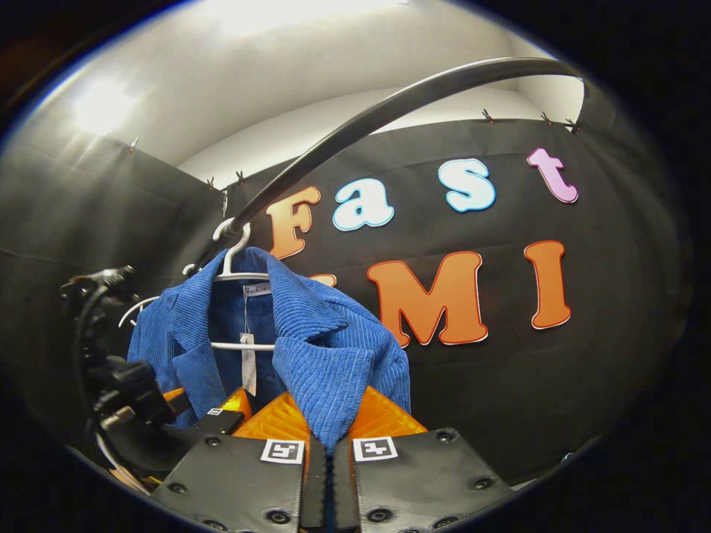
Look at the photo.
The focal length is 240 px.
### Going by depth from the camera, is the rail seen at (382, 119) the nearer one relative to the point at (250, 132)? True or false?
True.

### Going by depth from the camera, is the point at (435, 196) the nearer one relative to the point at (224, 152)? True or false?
True.

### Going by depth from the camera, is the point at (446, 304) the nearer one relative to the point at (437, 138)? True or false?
True.

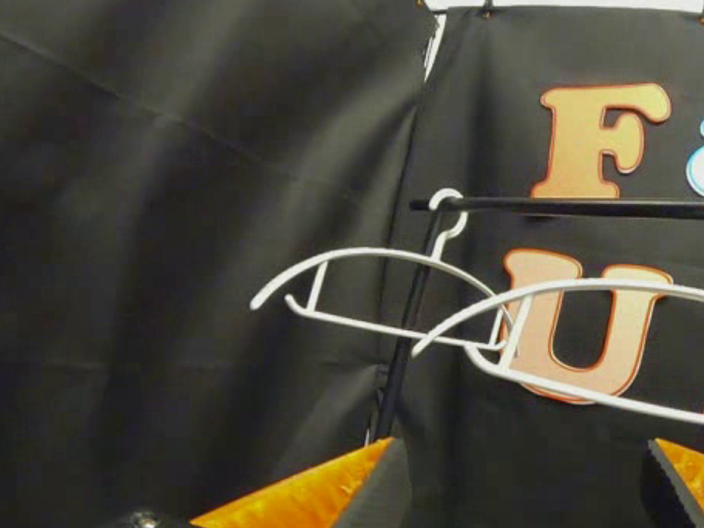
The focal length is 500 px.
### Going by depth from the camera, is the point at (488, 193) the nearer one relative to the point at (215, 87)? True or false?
False.

